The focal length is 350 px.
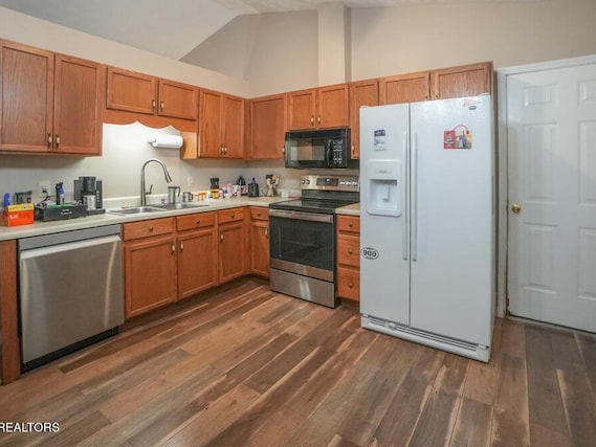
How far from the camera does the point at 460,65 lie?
3032 millimetres

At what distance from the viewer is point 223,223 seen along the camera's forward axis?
348 cm

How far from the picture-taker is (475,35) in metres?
3.03

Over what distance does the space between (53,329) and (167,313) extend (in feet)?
3.07

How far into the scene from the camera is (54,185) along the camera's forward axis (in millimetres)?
2755

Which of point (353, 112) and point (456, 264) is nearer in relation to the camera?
point (456, 264)

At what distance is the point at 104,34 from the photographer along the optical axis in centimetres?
305

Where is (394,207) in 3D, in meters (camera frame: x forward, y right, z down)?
(2.58, 0.71, -0.12)

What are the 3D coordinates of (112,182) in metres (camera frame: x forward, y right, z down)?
(3.16, -1.67, -0.37)

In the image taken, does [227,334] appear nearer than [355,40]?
Yes

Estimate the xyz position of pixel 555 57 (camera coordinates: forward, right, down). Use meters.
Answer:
(2.69, 2.00, -1.29)

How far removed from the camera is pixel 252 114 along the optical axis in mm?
4145

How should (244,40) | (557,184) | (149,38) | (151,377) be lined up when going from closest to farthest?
(151,377), (557,184), (149,38), (244,40)

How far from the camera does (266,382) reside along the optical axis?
2.06 meters

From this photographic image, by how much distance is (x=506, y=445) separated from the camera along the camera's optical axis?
1558mm

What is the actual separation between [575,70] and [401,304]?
6.96ft

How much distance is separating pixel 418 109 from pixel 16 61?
2.68 m

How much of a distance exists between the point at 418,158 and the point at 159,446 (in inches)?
87.9

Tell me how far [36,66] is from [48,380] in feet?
6.69

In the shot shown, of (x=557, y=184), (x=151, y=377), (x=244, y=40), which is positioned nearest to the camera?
(x=151, y=377)

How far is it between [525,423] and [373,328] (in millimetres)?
1177

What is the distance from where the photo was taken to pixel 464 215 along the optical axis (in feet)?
7.52

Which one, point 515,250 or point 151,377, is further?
point 515,250
